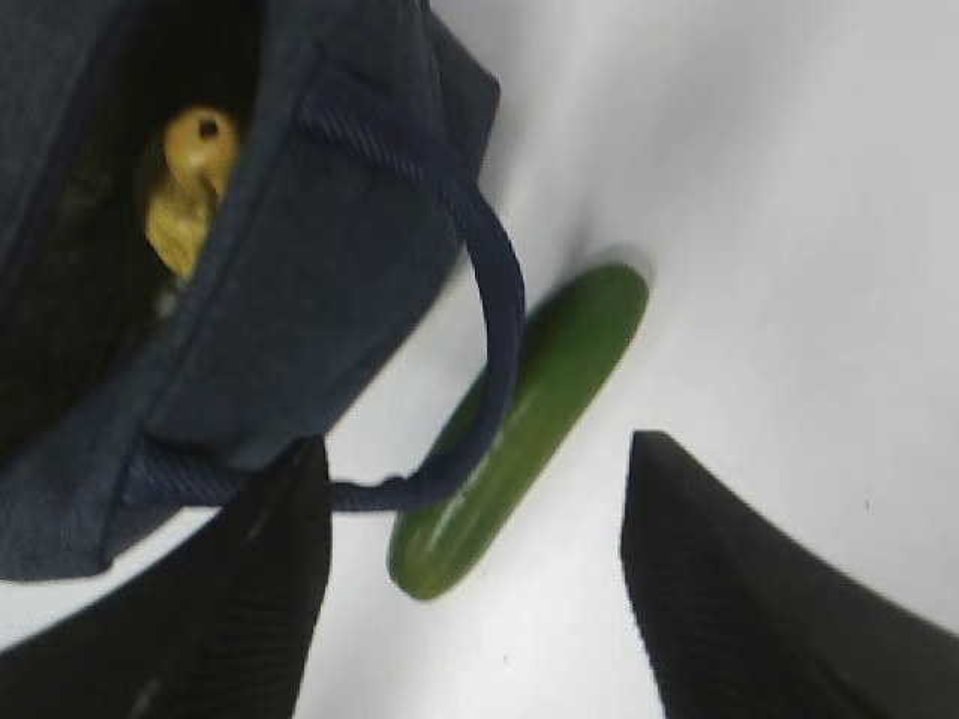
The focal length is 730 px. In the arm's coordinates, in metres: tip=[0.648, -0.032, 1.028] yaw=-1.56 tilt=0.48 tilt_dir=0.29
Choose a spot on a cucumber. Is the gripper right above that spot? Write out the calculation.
Cucumber: pixel (526, 426)
Spot straight below the gripper: (532, 404)
Gap right in the picture ~ -0.002 m
Gap up in the picture ~ -0.009 m
Picture right, in the arm's axes = (cos(yaw), sin(yaw)) = (cos(-1.56), sin(-1.56)) = (0.011, -1.000)
Picture up, in the arm's axes = (-sin(yaw), cos(yaw)) = (1.000, 0.011)
Move = gap right * picture right + gap up * picture up = -0.002 * (0.011, -1.000) + (-0.009) * (1.000, 0.011) = (-0.009, 0.002) m
Goal = tip + move = (0.648, -0.032) + (-0.009, 0.002) = (0.639, -0.030) m
Length of the move = sqrt((-0.009)**2 + 0.002**2) = 0.009 m
Lined up (within 0.02 m)? 0.009 < 0.02, so yes
